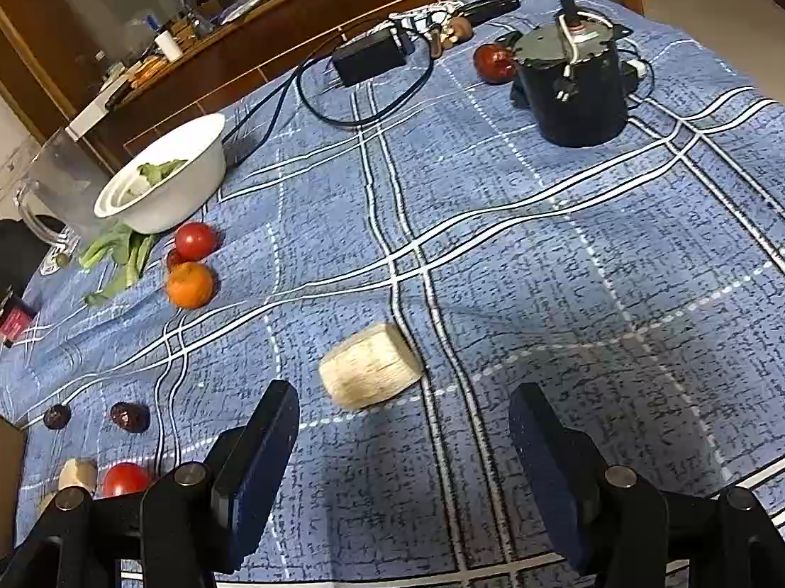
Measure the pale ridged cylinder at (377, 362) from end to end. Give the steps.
Actual size ≈ 3.6 cm
Edges: (327, 394), (409, 344)
Apparent size = √((409 − 327)² + (394 − 344)²) = 96 px
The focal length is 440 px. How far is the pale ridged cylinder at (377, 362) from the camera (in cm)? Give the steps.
Depth = focal length × actual size ÷ apparent size = 440 × 3.6 ÷ 96 = 16.5 cm
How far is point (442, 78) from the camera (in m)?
0.33
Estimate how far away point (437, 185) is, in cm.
23.7
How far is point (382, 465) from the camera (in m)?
0.15
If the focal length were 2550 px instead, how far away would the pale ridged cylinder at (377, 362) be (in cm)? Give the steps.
Depth = focal length × actual size ÷ apparent size = 2550 × 3.6 ÷ 96 = 95.6 cm
